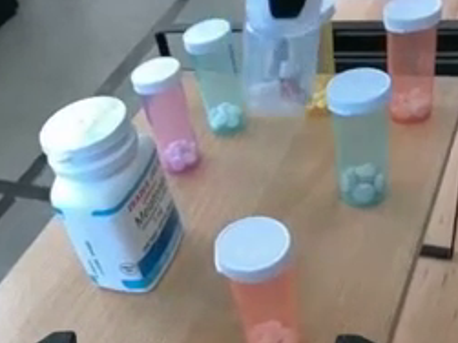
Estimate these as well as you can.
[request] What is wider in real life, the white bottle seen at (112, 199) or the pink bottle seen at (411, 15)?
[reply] The white bottle
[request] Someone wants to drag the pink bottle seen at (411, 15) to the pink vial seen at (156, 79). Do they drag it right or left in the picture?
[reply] Left
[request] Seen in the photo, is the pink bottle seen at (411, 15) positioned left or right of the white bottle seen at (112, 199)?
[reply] Right
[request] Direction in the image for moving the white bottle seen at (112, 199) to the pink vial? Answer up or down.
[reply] Up
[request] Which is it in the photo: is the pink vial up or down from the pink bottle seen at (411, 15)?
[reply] Down
